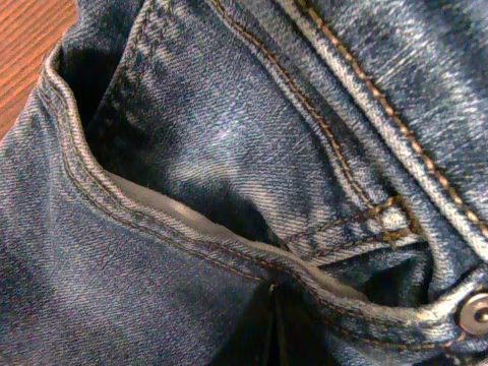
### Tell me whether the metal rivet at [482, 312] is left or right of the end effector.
From what I can see, right.

